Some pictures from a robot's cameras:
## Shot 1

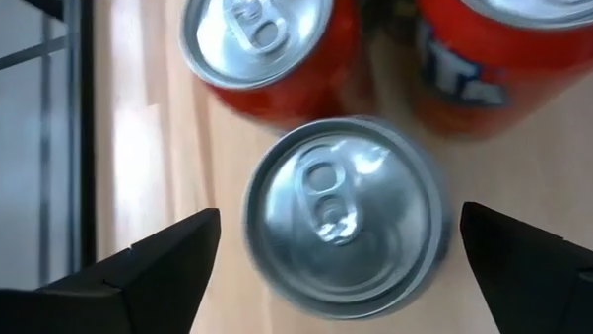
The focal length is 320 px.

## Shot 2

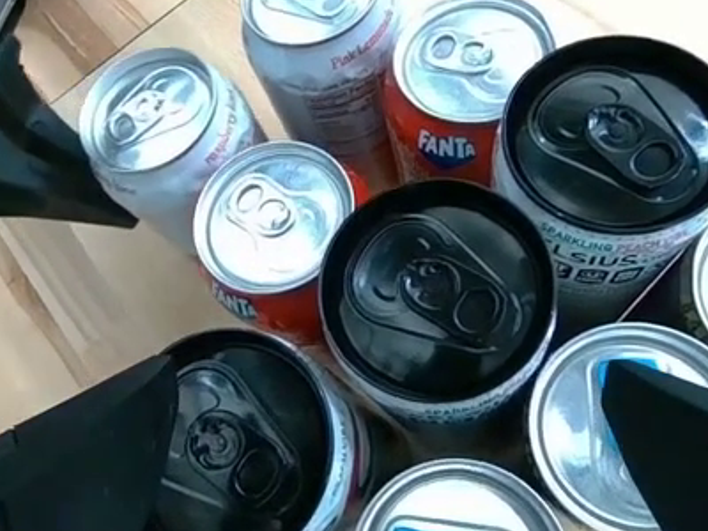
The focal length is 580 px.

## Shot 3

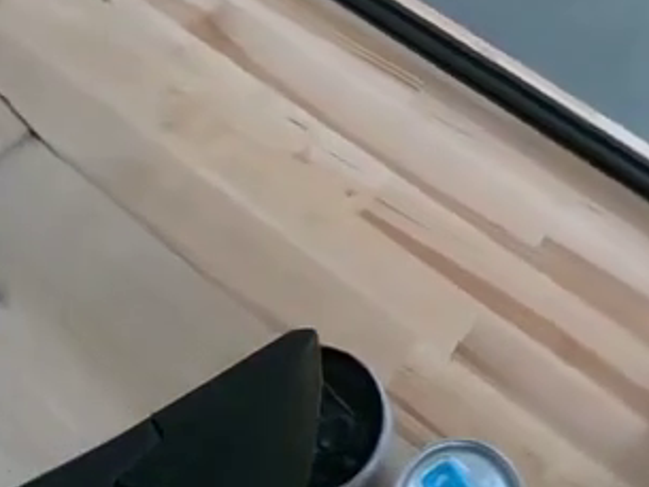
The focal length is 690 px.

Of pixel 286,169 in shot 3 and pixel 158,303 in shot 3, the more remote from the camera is pixel 286,169 in shot 3.
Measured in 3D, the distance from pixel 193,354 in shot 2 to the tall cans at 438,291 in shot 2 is 6.1 cm.
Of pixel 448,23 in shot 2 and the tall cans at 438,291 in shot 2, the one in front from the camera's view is the tall cans at 438,291 in shot 2.
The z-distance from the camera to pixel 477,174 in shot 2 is 19.7 cm.
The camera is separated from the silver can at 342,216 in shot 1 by 8.9 cm.
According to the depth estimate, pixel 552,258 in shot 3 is 47.5 cm from the camera.
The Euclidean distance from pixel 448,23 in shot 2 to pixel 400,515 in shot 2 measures 16.0 cm.
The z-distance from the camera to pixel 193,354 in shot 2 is 14.0 cm.
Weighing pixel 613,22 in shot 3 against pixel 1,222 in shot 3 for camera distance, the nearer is pixel 1,222 in shot 3.
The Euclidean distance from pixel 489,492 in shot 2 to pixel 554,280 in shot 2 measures 5.4 cm.
